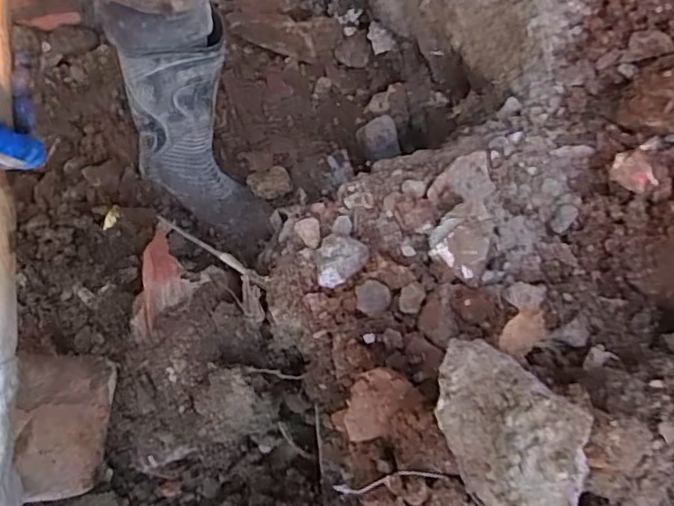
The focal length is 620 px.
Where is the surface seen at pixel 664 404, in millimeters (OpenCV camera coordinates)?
(231, 108, 475)

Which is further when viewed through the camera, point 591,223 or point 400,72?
point 400,72

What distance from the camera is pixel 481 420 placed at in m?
0.453

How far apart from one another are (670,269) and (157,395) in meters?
0.533

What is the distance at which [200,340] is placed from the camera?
27.63 inches

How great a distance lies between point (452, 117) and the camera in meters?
1.028

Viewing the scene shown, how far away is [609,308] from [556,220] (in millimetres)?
125

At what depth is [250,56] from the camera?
115.3 centimetres

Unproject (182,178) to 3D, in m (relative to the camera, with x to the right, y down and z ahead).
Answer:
(-0.234, -0.113, 0.914)

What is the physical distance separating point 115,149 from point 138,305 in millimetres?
351

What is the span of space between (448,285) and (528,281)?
0.258 ft

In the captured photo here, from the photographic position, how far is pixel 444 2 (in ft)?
3.294

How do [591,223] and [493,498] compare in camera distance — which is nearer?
[493,498]

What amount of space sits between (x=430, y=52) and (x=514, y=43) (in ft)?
0.575

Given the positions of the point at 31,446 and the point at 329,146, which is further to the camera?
the point at 329,146

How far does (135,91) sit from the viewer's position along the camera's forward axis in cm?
78.0

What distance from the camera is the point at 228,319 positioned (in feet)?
2.352

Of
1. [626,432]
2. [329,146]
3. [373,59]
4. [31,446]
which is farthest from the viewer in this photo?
[373,59]

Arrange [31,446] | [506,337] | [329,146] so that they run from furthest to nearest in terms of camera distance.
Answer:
1. [329,146]
2. [31,446]
3. [506,337]

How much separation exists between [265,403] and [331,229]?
209 millimetres

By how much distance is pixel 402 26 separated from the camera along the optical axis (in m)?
1.074

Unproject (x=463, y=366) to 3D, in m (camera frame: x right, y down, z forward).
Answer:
(0.090, 0.082, 0.466)

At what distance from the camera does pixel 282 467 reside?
0.737m
